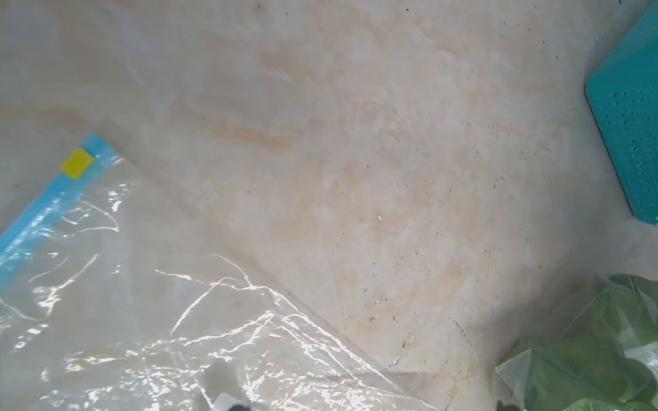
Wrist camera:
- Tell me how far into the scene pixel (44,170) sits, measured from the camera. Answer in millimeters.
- 185 millimeters.
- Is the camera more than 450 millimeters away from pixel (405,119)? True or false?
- False.
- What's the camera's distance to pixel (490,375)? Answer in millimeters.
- 286 millimeters.
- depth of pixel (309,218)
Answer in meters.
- 0.230 meters.
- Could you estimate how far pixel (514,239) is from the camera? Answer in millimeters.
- 297 millimeters.
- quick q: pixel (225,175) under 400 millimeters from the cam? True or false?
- True.
